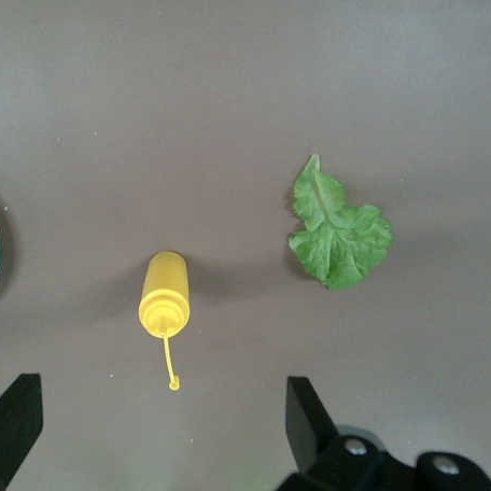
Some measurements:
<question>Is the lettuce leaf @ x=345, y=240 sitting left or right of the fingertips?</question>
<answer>right</answer>
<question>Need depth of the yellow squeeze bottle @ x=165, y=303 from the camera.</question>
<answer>38 cm</answer>
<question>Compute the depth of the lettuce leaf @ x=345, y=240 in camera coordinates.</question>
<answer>51 cm</answer>
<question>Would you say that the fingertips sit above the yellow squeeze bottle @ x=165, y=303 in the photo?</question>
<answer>no</answer>
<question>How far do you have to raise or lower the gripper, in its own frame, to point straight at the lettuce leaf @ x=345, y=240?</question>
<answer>up by 1 cm</answer>
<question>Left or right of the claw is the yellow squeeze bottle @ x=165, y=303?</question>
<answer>left</answer>
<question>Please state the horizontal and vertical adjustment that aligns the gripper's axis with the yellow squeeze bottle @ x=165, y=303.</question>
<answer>left by 1 cm; down by 3 cm</answer>
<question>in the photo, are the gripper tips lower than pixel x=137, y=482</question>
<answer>no</answer>
